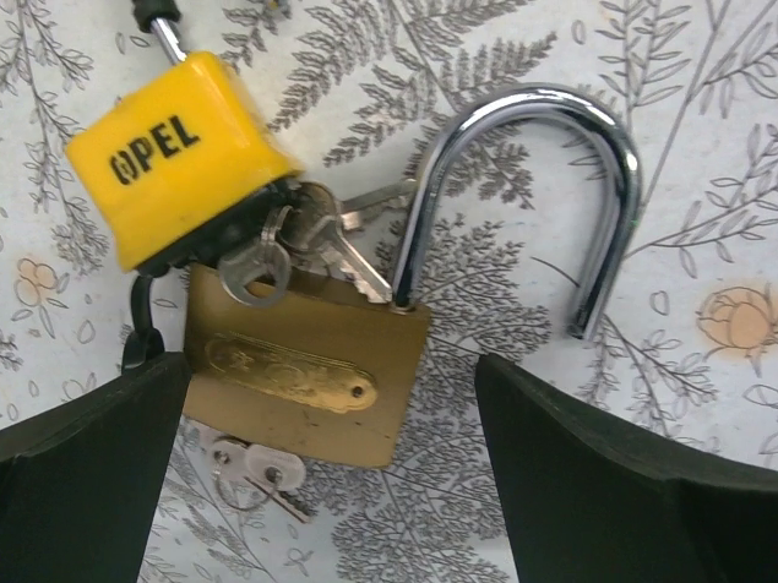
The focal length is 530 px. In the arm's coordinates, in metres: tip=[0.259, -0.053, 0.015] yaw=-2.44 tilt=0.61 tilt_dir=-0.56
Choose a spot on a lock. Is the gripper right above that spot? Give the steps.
Lock: at (183, 167)
Where the gripper would land: (331, 360)
Error right in the picture: about -0.029 m
Error up in the picture: about 0.055 m
Picture right, in the arm's axes = (cos(yaw), sin(yaw)) = (cos(-2.44), sin(-2.44)) = (-0.764, -0.645)
Picture up, in the arm's axes = (-sin(yaw), cos(yaw)) = (0.645, -0.764)
Move = error right * picture right + error up * picture up = -0.029 * (-0.764, -0.645) + 0.055 * (0.645, -0.764) = (0.058, -0.023) m
New position = tip + move = (0.259, -0.053) + (0.058, -0.023) = (0.317, -0.076) m
Distance to move = sqrt(0.058^2 + (-0.023)^2) = 0.062 m
Lined up (within 0.02 m)? 0.062 >= 0.02, so no
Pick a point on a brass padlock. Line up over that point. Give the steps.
Brass padlock: at (303, 363)
Where the gripper would land: (331, 360)
Error right in the picture: about -0.006 m
Error up in the picture: about 0.004 m
Picture right, in the arm's axes = (cos(yaw), sin(yaw)) = (cos(-2.44), sin(-2.44)) = (-0.764, -0.645)
Picture up, in the arm's axes = (-sin(yaw), cos(yaw)) = (0.645, -0.764)
Move = error right * picture right + error up * picture up = -0.006 * (-0.764, -0.645) + 0.004 * (0.645, -0.764) = (0.007, 0.001) m
New position = tip + move = (0.259, -0.053) + (0.007, 0.001) = (0.266, -0.052) m
Distance to move = sqrt(0.007^2 + 0.001^2) = 0.007 m
Lined up before the move (within 0.02 m)? 0.007 < 0.02, so yes
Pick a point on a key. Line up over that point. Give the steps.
Key: at (364, 208)
Where the gripper would land: (331, 360)
Error right in the picture: about 0.007 m
Error up in the picture: about 0.042 m
Picture right, in the arm's axes = (cos(yaw), sin(yaw)) = (cos(-2.44), sin(-2.44)) = (-0.764, -0.645)
Picture up, in the arm's axes = (-sin(yaw), cos(yaw)) = (0.645, -0.764)
Move = error right * picture right + error up * picture up = 0.007 * (-0.764, -0.645) + 0.042 * (0.645, -0.764) = (0.022, -0.037) m
New position = tip + move = (0.259, -0.053) + (0.022, -0.037) = (0.281, -0.090) m
Distance to move = sqrt(0.022^2 + (-0.037)^2) = 0.043 m
Lined up before the move (within 0.02 m)? 0.043 >= 0.02, so no
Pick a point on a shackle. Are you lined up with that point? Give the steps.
Shackle: at (533, 99)
Where the gripper would land: (331, 360)
Error right in the picture: about 0.047 m
Error up in the picture: about 0.070 m
Picture right, in the arm's axes = (cos(yaw), sin(yaw)) = (cos(-2.44), sin(-2.44)) = (-0.764, -0.645)
Picture up, in the arm's axes = (-sin(yaw), cos(yaw)) = (0.645, -0.764)
Move = error right * picture right + error up * picture up = 0.047 * (-0.764, -0.645) + 0.070 * (0.645, -0.764) = (0.009, -0.084) m
New position = tip + move = (0.259, -0.053) + (0.009, -0.084) = (0.268, -0.137) m
Distance to move = sqrt(0.009^2 + (-0.084)^2) = 0.084 m
Lined up (within 0.02 m)? 0.084 >= 0.02, so no
